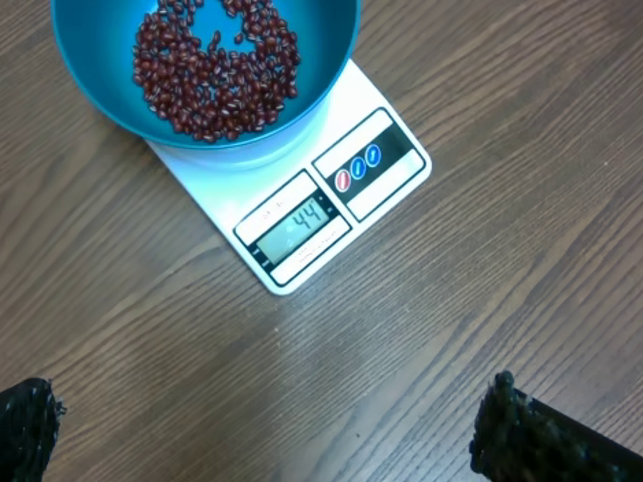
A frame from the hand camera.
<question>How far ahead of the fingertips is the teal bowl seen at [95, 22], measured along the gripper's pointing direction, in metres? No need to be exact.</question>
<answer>0.23 m.</answer>
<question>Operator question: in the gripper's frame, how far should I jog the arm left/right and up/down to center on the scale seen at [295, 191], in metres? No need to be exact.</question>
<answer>0.01 m to the right, 0.03 m down.</answer>
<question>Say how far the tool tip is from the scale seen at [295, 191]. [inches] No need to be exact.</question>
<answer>9 in.</answer>
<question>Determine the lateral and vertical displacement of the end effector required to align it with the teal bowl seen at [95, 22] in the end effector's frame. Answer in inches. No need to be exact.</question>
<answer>4 in to the left, 3 in up.</answer>
